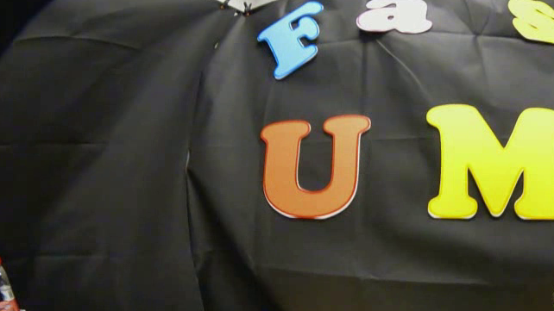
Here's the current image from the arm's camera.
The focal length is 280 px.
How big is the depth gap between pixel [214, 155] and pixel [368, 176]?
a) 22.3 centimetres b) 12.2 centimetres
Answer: a
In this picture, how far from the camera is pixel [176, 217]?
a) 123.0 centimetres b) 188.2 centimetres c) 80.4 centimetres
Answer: c
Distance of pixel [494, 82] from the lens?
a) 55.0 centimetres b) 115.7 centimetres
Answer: a
